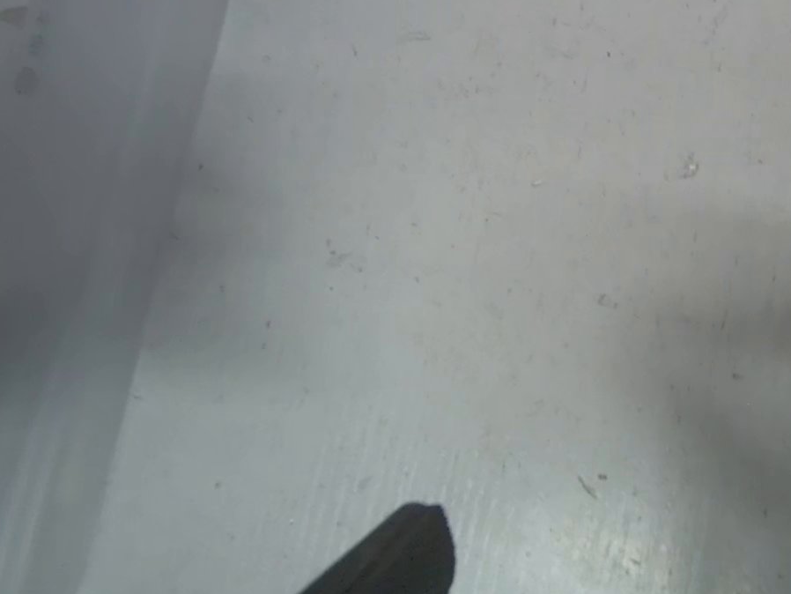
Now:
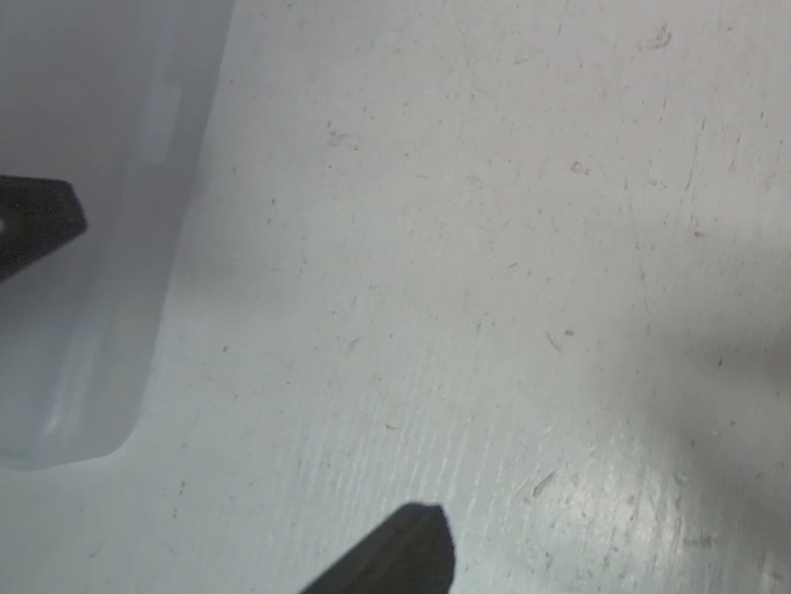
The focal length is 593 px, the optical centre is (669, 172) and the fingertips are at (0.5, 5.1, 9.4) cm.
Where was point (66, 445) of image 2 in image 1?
out of view
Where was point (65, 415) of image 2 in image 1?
[7, 575]
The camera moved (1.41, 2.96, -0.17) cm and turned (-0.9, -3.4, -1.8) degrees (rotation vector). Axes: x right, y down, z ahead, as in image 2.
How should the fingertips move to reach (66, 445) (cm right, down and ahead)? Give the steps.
In image 1: out of view, so can't triangulate
Depth by eye ~ 18.6 cm
Right of the camera ~ -19.1 cm
Down from the camera ~ 8.0 cm
From the fingertips = (right, down, depth) - fingertips = (-19.1, 8.0, 18.6) - (0.5, 5.1, 9.4) = (-19.6, 2.9, 9.2) cm
Between the fingers? no
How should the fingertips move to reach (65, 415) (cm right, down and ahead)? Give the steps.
In image 1: (7, 575)
Lens distortion: small, but non-square pixels can throw off triangulation
Depth by eye ~ 18.6 cm
Right of the camera ~ -19.1 cm
Down from the camera ~ 7.1 cm
From the fingertips = (right, down, depth) - fingertips = (-19.1, 7.1, 18.6) - (0.5, 5.1, 9.4) = (-19.6, 2.0, 9.2) cm
Between the fingers? no
